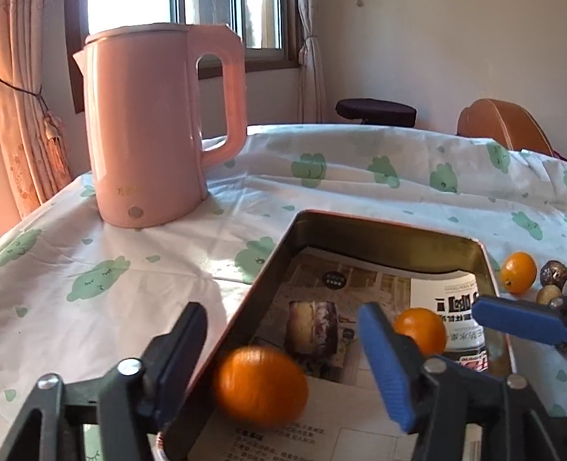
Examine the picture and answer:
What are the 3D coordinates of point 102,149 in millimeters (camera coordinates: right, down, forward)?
(-186, -84, 258)

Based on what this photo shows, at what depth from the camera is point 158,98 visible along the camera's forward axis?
25.5 cm

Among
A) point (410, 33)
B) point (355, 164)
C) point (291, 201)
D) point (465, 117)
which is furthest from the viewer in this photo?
point (410, 33)

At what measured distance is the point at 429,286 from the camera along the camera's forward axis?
8.37 inches

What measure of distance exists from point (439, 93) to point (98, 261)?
251.4 centimetres

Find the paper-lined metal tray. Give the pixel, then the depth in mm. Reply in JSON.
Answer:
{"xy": [388, 225], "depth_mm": 213}

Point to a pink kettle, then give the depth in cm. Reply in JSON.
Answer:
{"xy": [159, 123], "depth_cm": 26.7}

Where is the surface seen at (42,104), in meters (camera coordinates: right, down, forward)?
(-0.650, -0.343, 0.554)

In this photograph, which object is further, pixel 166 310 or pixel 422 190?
pixel 422 190

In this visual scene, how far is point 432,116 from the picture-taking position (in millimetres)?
2090

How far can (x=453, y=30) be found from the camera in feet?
5.44

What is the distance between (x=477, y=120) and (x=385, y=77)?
0.97 metres

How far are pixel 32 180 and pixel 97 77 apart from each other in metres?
0.61

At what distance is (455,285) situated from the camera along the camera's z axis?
0.20 m

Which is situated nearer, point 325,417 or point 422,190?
point 325,417

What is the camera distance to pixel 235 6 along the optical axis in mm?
1387

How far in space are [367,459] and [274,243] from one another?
194mm

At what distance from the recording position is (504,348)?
0.383ft

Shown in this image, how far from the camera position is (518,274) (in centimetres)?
19.0
